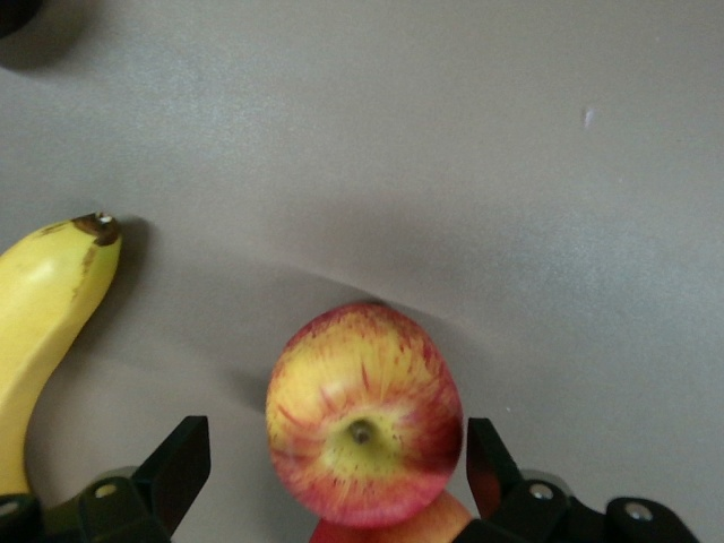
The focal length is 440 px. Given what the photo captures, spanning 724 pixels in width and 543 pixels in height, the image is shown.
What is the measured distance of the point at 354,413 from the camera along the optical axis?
0.137 metres

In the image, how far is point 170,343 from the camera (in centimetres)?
19.6

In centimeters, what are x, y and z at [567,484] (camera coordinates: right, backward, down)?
(10.0, -21.6, 10.4)

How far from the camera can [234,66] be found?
172 mm

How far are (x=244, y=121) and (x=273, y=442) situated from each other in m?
0.123

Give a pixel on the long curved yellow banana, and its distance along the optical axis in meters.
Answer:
(40, 328), 0.159 meters

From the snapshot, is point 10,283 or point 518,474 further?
point 10,283

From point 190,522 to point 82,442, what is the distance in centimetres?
6.5

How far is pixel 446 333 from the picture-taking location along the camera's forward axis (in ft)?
0.650

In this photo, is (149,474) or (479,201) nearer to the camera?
(149,474)

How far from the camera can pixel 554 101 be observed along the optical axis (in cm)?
17.8

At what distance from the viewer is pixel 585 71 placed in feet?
0.578

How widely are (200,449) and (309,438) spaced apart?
0.038 metres

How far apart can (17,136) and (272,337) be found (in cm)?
13.2

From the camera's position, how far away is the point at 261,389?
0.202m

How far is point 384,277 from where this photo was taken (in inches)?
7.56

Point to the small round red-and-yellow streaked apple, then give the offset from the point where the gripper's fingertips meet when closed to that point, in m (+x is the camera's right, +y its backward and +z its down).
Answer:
(364, 428), offset (0.010, 0.025, -0.014)

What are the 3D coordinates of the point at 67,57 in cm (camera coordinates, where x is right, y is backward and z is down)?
(-11.7, -17.0, -8.6)

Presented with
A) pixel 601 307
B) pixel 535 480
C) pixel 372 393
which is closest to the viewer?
pixel 535 480
